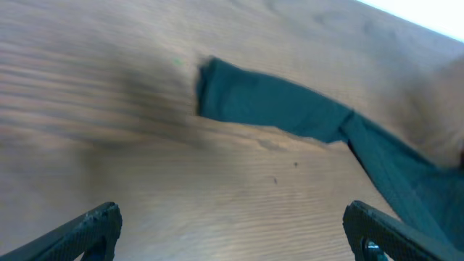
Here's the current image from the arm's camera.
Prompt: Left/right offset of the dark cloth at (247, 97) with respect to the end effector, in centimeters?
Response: 1.7 right

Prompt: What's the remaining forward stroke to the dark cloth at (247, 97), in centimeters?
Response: 20.2

